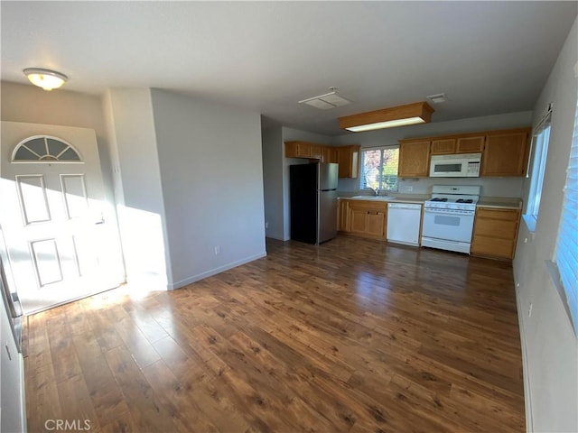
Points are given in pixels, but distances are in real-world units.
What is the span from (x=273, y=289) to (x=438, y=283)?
218 centimetres

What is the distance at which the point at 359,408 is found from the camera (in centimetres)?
149

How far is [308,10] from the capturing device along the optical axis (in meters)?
1.40

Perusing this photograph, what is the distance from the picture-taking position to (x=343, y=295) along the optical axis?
112 inches

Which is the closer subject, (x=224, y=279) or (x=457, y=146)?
(x=224, y=279)

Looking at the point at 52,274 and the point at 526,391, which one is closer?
the point at 526,391

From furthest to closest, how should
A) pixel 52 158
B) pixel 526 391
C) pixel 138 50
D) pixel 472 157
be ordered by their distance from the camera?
pixel 472 157 → pixel 52 158 → pixel 138 50 → pixel 526 391

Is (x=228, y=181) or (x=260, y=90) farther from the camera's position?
(x=228, y=181)

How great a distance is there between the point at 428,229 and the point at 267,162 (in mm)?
3486

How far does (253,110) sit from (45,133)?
2.46 meters

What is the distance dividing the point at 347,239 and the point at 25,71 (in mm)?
5140

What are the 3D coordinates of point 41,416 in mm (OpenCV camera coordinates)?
(-1543, 1249, 1475)

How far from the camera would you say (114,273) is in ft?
10.2

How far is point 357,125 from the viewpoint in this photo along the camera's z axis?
390 centimetres

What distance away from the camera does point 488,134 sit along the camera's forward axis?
3.97m

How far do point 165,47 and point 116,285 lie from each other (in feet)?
9.57

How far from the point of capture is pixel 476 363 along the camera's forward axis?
1.82 metres

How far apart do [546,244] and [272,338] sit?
2.22m

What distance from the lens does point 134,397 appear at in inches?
62.4

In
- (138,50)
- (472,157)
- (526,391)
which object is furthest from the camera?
(472,157)

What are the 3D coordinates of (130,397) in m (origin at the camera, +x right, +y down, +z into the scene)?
(-1.07, 1.22, 1.59)

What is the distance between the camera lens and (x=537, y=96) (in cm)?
305

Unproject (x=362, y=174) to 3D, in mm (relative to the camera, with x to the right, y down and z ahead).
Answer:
(1847, -1054, 5926)
